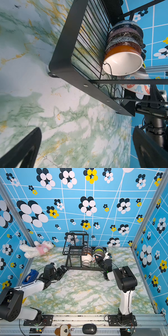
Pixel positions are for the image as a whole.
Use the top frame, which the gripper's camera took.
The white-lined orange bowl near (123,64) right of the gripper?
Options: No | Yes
Yes
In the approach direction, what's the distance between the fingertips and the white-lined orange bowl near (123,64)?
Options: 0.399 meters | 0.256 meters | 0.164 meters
0.256 meters
